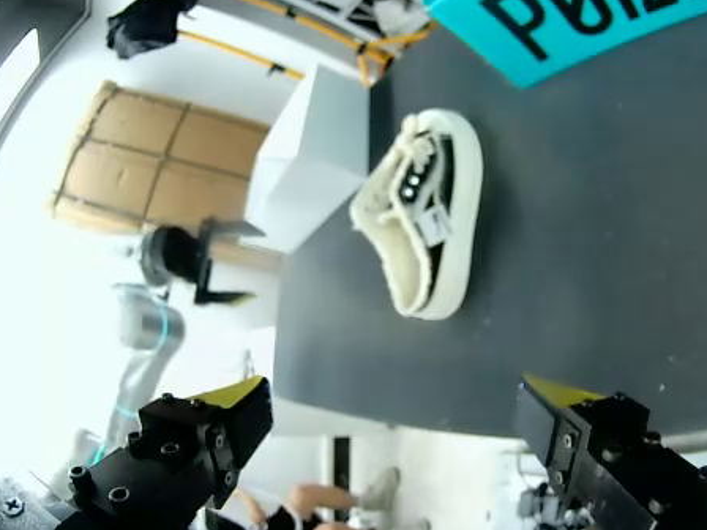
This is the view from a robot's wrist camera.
the shoe, width
Give it in centimeters. Roughly is fine.
14 cm.
How far away does the shoe sit from the point where this was shot? Give it in centimeters. Roughly is fine.
33 cm.
